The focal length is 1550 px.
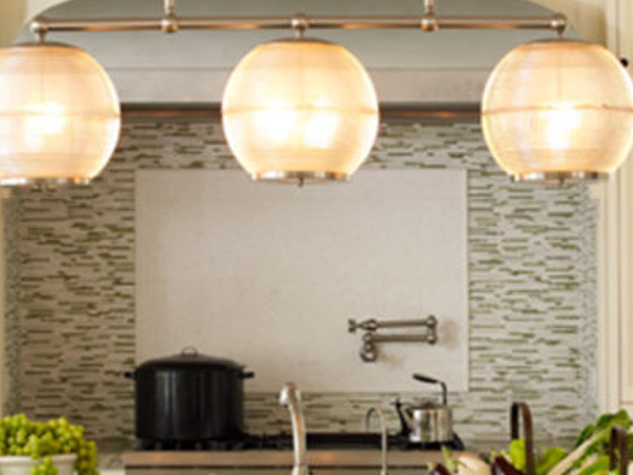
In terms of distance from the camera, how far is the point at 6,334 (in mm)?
5993

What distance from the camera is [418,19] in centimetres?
523

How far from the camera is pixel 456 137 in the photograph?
6.34 m

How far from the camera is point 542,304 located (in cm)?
632

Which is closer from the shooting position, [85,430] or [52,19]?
[52,19]

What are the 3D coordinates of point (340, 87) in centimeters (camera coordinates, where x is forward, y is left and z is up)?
(378, -6, 36)

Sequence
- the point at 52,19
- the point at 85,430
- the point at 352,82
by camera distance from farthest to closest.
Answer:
the point at 85,430 > the point at 52,19 > the point at 352,82

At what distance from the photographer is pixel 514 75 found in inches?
155

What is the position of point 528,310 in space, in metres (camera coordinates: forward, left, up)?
(6.31, -0.86, -0.30)

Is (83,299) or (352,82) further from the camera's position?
(83,299)

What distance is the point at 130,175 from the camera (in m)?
6.32

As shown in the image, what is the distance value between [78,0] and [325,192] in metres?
1.32

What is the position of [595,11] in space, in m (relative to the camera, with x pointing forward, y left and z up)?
(5.95, -1.07, 0.86)

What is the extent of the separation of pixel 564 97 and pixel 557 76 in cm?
6

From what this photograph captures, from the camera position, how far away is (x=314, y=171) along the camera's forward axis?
384 centimetres

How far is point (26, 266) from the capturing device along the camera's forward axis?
6.32 m

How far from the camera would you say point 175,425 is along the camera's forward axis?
227 inches

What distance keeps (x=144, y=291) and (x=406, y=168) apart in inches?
46.5

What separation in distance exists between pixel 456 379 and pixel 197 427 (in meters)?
1.15

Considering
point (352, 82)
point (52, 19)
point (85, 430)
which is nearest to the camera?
point (352, 82)

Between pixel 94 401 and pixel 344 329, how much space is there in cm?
106

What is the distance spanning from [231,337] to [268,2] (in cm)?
143

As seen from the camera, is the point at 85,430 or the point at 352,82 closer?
the point at 352,82
